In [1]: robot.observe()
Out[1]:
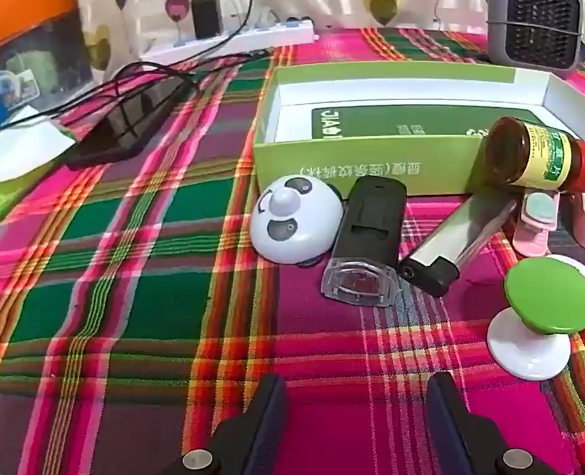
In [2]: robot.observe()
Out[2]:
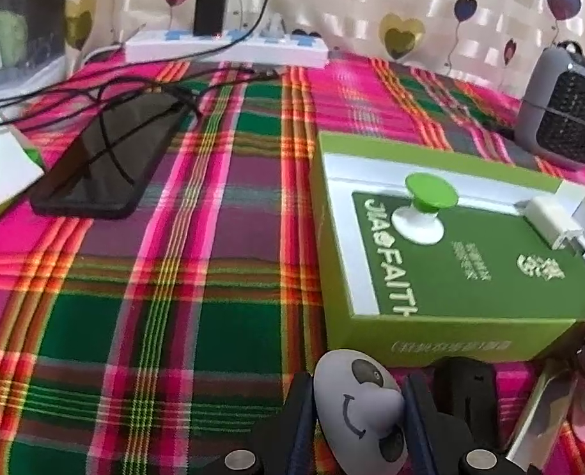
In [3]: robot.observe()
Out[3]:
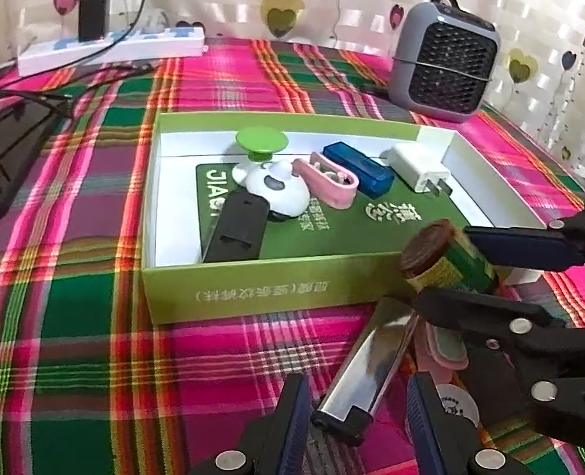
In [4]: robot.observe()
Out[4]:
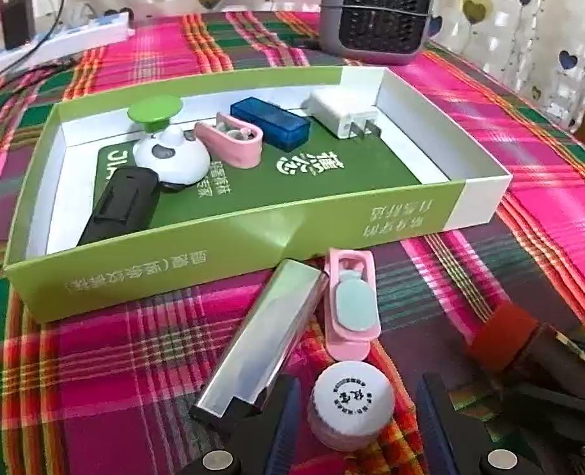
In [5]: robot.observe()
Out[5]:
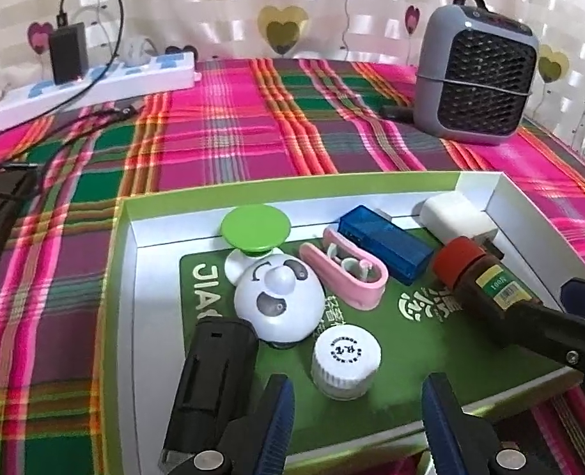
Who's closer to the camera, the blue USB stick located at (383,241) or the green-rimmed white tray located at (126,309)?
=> the green-rimmed white tray
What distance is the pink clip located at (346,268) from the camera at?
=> approximately 19.6cm
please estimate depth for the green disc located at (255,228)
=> approximately 18.5cm
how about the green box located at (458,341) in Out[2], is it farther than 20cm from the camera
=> no
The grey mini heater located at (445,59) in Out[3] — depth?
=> approximately 36.8cm
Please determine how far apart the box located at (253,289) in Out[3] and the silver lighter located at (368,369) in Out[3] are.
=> approximately 5.9cm
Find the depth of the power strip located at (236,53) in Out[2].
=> approximately 44.0cm
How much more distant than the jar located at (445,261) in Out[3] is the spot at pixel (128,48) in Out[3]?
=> approximately 28.0cm
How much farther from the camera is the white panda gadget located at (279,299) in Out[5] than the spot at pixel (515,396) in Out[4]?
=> 5.3cm
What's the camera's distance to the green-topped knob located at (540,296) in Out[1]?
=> approximately 10.3cm
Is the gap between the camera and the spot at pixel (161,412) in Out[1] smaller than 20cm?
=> yes
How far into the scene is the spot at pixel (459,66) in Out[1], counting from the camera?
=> approximately 28.0cm
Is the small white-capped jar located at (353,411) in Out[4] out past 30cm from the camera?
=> no
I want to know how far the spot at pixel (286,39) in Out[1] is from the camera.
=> approximately 50.8cm
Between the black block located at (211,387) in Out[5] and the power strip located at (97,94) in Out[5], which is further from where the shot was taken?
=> the power strip
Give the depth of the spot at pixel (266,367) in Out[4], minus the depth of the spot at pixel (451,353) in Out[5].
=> -4.0cm
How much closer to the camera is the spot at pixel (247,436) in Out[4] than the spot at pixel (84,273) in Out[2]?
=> 9.6cm
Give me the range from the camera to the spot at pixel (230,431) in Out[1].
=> approximately 8.6cm
